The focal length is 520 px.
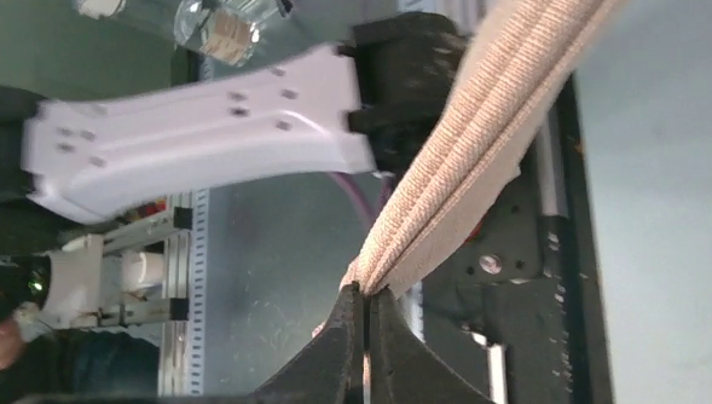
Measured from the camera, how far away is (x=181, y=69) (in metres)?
0.831

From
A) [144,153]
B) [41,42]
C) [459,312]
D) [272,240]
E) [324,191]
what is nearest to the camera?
[144,153]

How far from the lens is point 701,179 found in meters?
0.292

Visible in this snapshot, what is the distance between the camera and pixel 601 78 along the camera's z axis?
1.130 ft

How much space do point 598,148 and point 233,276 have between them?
0.433 meters

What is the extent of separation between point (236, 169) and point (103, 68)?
45.46 inches

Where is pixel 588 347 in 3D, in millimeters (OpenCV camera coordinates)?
(148, 93, 322)

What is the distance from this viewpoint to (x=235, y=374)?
0.590 m

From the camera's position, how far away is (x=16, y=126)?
302 millimetres

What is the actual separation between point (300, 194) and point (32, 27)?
1.061 meters

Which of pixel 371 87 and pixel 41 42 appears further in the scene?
pixel 41 42

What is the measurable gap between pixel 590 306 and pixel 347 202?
0.245 m

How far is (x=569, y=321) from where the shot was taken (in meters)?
0.333

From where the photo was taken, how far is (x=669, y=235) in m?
0.299

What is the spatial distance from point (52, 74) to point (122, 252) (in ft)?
2.288

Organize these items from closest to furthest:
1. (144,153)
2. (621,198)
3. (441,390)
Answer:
1. (441,390)
2. (144,153)
3. (621,198)

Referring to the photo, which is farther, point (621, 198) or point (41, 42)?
point (41, 42)

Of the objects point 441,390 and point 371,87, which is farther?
point 371,87

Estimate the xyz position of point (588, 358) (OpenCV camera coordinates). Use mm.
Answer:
(148, 100, 321)

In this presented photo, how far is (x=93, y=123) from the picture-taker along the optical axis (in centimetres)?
30.4

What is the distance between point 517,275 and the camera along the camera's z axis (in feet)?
1.165

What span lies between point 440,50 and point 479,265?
0.160m

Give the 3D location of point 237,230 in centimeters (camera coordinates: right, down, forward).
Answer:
(-14.2, 3.5, 63.0)
